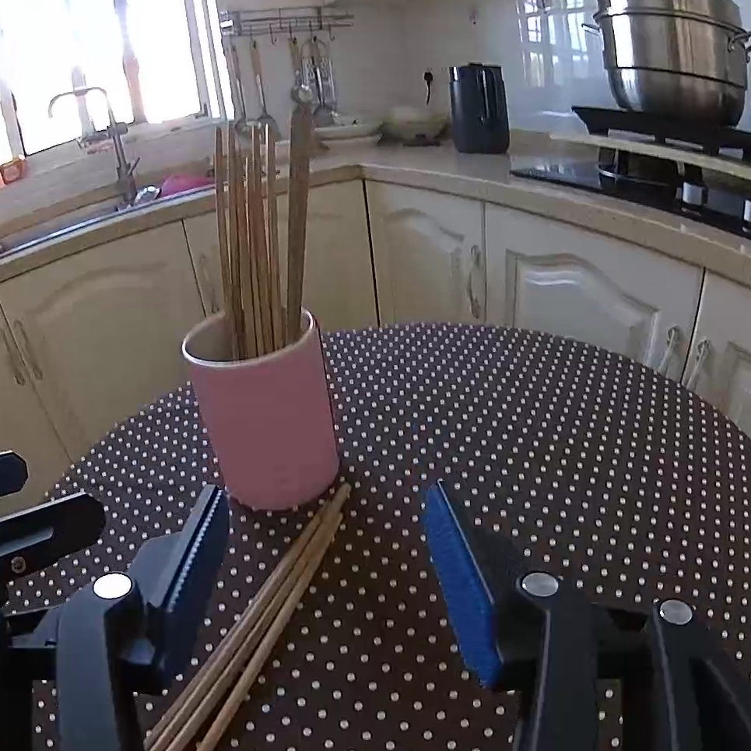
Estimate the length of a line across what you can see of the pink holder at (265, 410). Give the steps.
Real span ~ 7.3 cm
Opposite edges: (202, 419), (329, 398)
Span in the image = sqrt((329 - 202)**2 + (419 - 398)**2) = 129 px
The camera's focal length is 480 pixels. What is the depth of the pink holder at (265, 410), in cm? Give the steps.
Depth = focal length * real span / span in the image = 480 * 7.3 / 129 = 27.2 cm
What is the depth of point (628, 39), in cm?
49.9
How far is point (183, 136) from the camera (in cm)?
130.8
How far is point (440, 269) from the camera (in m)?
0.91
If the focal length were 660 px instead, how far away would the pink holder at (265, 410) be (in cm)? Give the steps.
Depth = focal length * real span / span in the image = 660 * 7.3 / 129 = 37.3 cm
